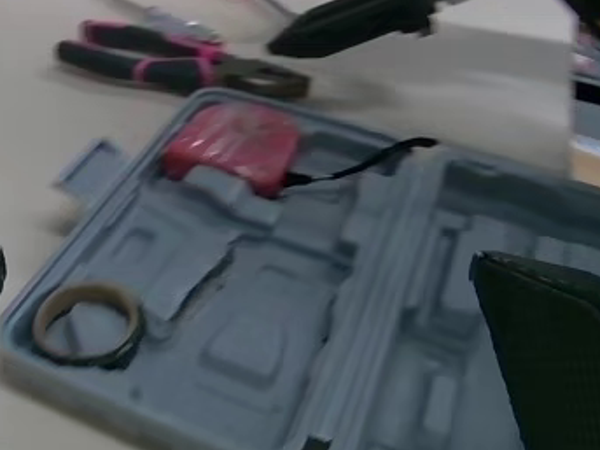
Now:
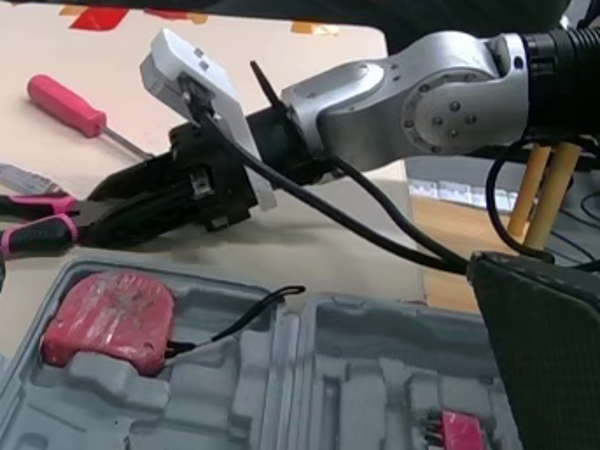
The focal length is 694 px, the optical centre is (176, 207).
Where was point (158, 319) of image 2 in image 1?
[279, 148]
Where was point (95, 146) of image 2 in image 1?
[242, 4]
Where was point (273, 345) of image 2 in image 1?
[393, 190]
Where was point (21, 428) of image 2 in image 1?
[132, 222]
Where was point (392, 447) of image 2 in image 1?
hidden
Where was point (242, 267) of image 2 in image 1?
[373, 124]
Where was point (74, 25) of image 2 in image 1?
out of view
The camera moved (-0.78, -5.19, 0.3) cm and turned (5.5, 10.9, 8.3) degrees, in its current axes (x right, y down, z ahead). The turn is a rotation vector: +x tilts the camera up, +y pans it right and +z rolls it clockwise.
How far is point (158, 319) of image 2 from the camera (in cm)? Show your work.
In image 1: (279, 148)
Lens distortion: small
Without the rotation = (279, 148) rotated by (-5.5, -10.9, -8.3) degrees = (142, 210)
Parallax in y = 210 - 319 = -109 px
Pixels from centre = 210 - 207 = 3 px
Depth = (focal length * move down - pixels from centre * move ahead) / parallax = (694 * (-5.19) - 3 * 0.3) / (-109) = (-3601.86 - 0.9) / (-109) = -3602.76 / (-109) = 33.1 cm
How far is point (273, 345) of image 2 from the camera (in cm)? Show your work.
In image 1: (393, 190)
Lens distortion: small
Without the rotation = (393, 190) rotated by (-5.5, -10.9, -8.3) degrees = (255, 235)
Parallax in y = 235 - 345 = -110 px
Pixels from centre = 235 - 207 = 28 px
Depth = (focal length * move down - pixels from centre * move ahead) / parallax = (694 * (-5.19) - 28 * 0.3) / (-110) = (-3601.86 - 8.4) / (-110) = -3610.26 / (-110) = 32.8 cm
